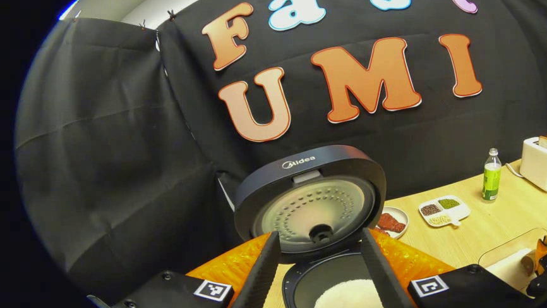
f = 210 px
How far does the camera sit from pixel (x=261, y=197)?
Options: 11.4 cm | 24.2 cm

24.2 cm

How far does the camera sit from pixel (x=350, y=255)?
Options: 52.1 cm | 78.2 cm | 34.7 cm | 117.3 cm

34.7 cm

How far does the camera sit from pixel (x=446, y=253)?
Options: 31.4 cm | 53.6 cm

31.4 cm

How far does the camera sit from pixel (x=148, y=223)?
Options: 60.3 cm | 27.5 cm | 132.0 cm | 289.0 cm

60.3 cm

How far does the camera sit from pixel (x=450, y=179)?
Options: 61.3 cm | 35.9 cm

61.3 cm

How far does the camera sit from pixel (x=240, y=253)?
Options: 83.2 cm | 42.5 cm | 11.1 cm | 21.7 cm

11.1 cm

